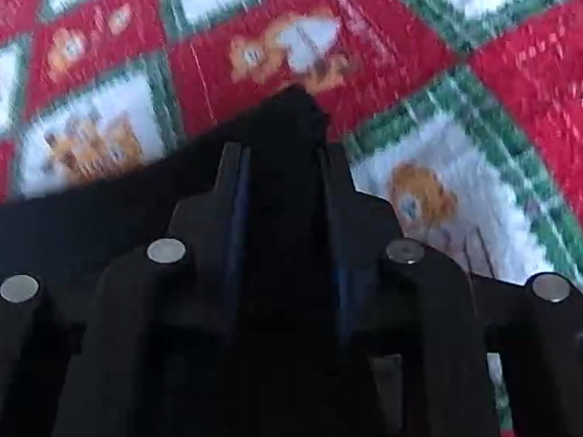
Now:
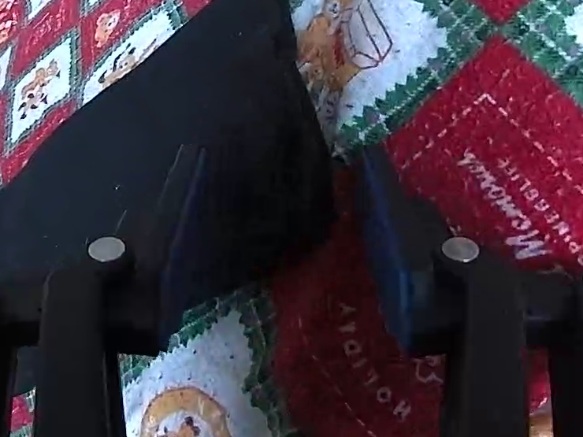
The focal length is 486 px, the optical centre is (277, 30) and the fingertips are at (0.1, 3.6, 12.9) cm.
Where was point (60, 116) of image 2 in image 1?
out of view
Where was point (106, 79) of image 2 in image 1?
[57, 144]
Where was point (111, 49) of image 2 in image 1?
[67, 96]
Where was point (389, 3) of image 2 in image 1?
[512, 259]
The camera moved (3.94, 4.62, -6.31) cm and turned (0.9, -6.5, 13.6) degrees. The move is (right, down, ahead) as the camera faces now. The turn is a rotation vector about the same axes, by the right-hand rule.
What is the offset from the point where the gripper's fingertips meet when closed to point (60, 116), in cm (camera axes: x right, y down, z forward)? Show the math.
In image 1: out of view, so can't triangulate
Depth by eye ≈ 29.8 cm
Right of the camera ≈ -14.5 cm
Down from the camera ≈ 5.8 cm
From the fingertips = (right, down, depth) - fingertips = (-14.5, 5.8, 29.8) - (0.1, 3.6, 12.9) = (-14.6, 2.2, 16.9) cm
Between the fingers? no
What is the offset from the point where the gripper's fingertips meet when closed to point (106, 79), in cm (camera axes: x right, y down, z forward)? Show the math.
In image 1: (57, 144)
Lens distortion: too large to triangulate
Depth by eye ≈ 27.5 cm
Right of the camera ≈ -10.2 cm
Down from the camera ≈ 2.9 cm
From the fingertips = (right, down, depth) - fingertips = (-10.2, 2.9, 27.5) - (0.1, 3.6, 12.9) = (-10.3, -0.7, 14.6) cm
Between the fingers? no
